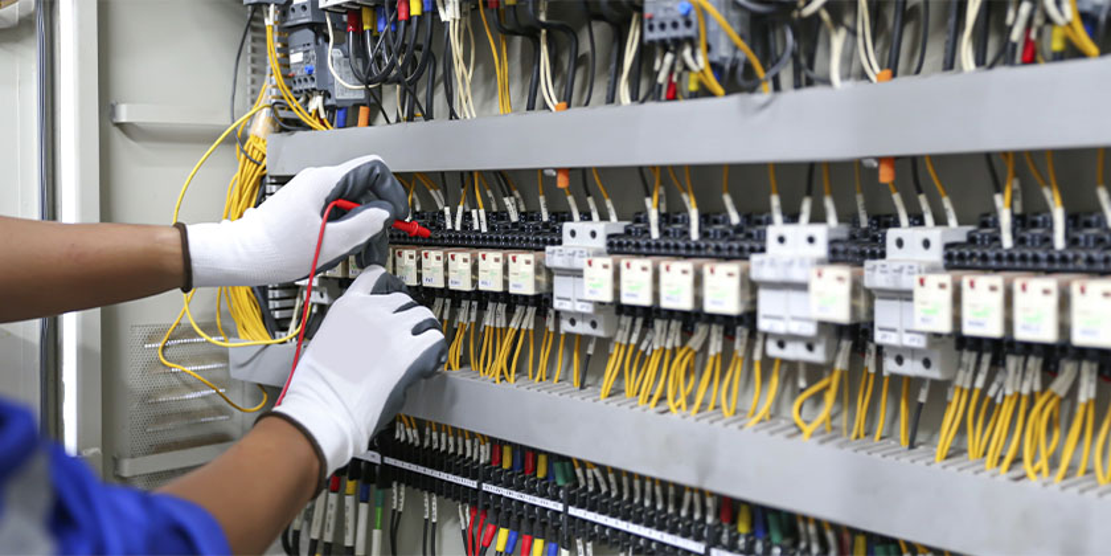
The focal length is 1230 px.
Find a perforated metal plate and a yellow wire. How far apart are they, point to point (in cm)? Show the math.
Perforated metal plate: at (177, 397), depth ≈ 107.7 cm
Yellow wire: at (201, 377), depth ≈ 107.6 cm
Offset across the image ≈ 2.8 cm
Depth offset = 107.7 − 107.6 = 0.1 cm
Distance = √(offset across the image² + depth offset²) = √(2.8² + 0.1²) = 2.8 cm
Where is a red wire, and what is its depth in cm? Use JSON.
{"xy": [308, 297], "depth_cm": 88.2}
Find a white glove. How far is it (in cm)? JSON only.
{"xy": [298, 228], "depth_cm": 84.9}
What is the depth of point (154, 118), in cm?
103.6
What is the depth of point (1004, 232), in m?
0.72
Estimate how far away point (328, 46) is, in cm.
100.1
